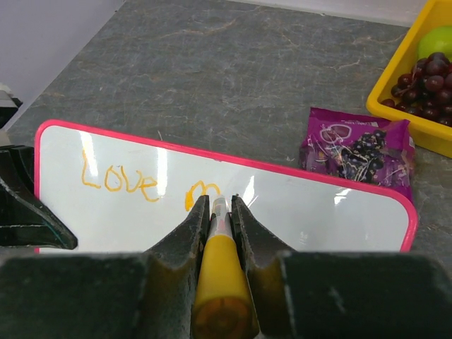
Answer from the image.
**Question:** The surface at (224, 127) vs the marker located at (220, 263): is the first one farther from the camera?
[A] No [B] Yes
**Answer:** B

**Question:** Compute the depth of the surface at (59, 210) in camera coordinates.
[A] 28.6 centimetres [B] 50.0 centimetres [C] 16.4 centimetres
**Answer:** A

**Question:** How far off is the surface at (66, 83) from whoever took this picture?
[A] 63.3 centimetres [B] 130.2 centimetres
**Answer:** A

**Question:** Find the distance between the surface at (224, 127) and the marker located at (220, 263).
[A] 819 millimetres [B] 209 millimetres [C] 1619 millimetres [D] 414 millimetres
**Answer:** D

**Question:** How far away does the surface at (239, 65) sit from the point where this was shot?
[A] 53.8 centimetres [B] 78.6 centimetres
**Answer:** A

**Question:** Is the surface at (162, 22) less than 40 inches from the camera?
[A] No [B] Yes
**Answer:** B

